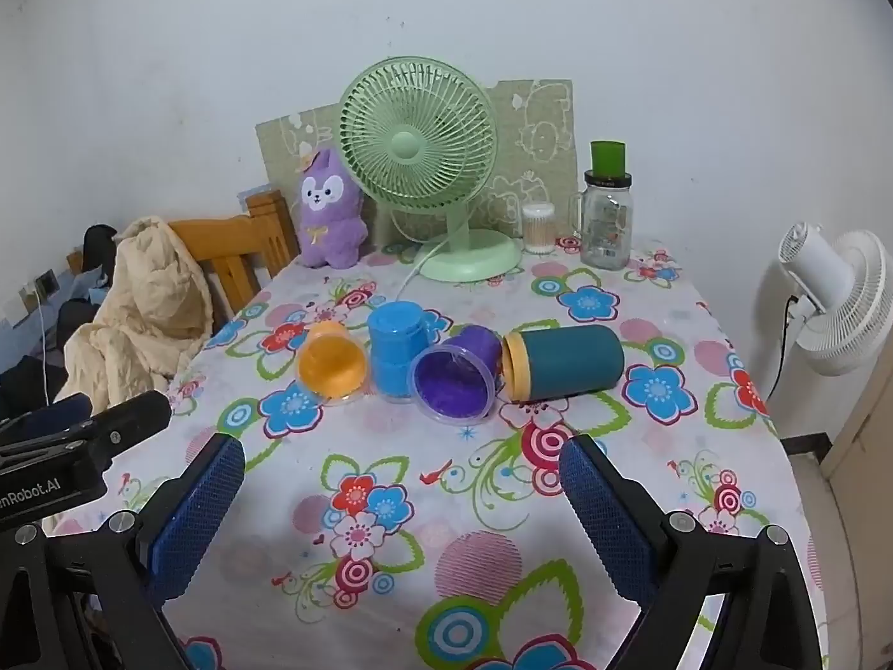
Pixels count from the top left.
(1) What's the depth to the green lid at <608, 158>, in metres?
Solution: 0.455 metres
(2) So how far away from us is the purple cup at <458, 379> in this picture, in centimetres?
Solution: 37.5 centimetres
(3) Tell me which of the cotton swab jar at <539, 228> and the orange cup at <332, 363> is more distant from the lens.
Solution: the cotton swab jar
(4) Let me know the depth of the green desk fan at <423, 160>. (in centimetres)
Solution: 45.0 centimetres
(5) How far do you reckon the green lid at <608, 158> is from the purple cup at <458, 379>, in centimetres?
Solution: 37.8 centimetres
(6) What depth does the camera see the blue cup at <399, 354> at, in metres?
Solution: 0.356 metres
